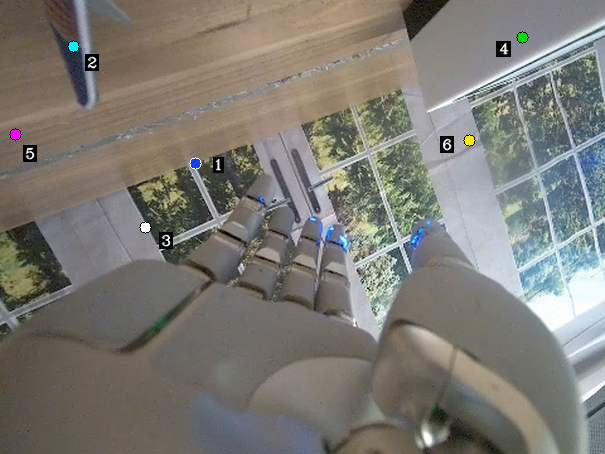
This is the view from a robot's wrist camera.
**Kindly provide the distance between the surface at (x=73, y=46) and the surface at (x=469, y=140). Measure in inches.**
27 in

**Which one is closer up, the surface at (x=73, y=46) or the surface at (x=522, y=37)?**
the surface at (x=73, y=46)

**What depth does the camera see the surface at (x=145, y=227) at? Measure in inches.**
22 in

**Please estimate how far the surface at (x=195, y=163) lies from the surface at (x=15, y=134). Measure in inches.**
13 in

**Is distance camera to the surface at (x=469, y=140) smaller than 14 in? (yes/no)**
no

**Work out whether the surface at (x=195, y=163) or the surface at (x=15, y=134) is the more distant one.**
the surface at (x=195, y=163)

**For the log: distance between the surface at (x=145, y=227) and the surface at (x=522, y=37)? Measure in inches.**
23 in

